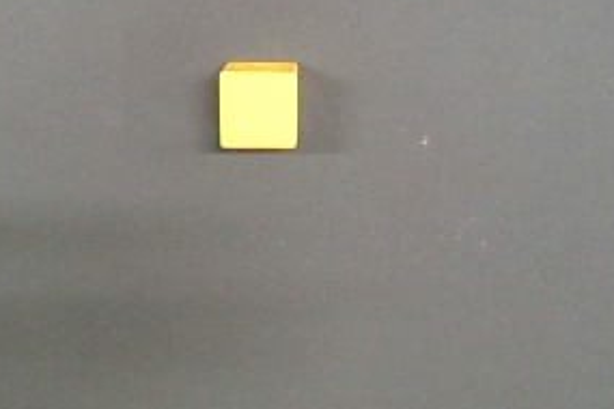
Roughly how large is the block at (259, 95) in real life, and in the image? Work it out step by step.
Actual size ≈ 5.8 cm
Opposite edges: (259, 61), (259, 149)
Size in the image = 149 - 61 = 88 px
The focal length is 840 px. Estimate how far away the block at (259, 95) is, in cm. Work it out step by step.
Distance = focal length · actual size / size in the image = 840 · 5.8 / 88 = 55.4 cm
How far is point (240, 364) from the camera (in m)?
0.632
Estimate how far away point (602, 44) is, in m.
0.564
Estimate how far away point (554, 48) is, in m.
0.567
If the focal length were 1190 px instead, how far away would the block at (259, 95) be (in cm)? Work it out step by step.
Distance = focal length · actual size / size in the image = 1190 · 5.8 / 88 = 78.4 cm
